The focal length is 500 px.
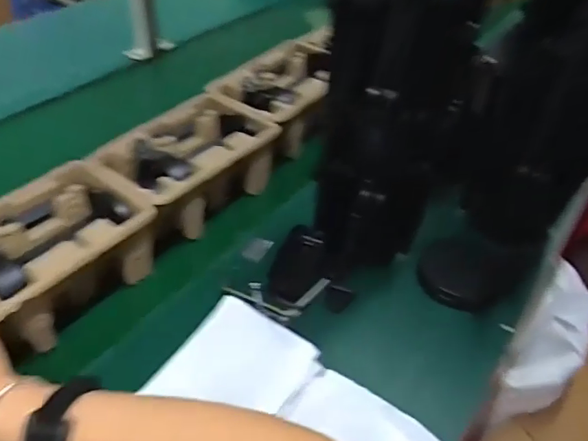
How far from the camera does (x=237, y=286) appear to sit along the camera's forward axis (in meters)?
0.604

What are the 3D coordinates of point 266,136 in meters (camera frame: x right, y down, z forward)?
(-0.037, -0.113, 0.680)

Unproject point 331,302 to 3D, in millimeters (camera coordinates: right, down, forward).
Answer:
(44, 97, 599)

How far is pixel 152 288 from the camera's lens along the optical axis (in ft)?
2.071

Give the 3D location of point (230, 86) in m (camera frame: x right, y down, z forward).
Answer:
(-0.100, -0.209, 0.785)

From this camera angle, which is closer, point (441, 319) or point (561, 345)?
point (441, 319)

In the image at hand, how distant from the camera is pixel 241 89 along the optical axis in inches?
31.32

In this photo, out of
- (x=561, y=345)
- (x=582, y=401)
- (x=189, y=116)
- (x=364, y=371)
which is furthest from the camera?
(x=582, y=401)

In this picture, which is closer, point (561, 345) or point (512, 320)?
point (512, 320)

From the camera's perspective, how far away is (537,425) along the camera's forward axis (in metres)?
1.051

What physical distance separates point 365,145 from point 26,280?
0.358m

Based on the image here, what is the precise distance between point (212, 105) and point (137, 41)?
39.2 cm

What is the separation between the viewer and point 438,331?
56.3cm

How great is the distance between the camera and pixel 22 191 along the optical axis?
1.891ft

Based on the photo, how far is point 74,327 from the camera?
1.885ft

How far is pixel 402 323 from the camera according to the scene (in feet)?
1.878

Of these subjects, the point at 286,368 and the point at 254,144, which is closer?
the point at 286,368

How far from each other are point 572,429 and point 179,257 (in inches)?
34.76

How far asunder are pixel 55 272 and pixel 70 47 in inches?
28.01

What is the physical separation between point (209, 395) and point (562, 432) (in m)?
0.916

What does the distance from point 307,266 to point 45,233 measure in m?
0.307

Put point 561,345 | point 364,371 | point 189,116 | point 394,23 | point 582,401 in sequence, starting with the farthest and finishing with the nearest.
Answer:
point 582,401
point 561,345
point 189,116
point 364,371
point 394,23

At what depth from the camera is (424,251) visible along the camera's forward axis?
0.651 metres
